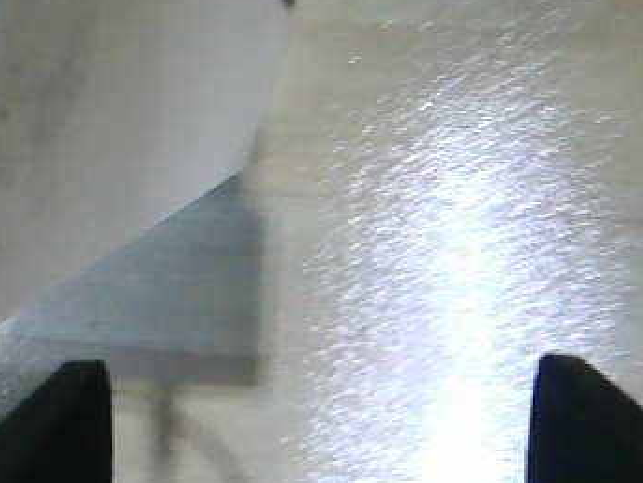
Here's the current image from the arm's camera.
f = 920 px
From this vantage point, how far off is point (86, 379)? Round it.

About 11 cm

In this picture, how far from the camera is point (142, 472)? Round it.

About 72 cm

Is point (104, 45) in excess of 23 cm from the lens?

Yes

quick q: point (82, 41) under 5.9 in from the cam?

No

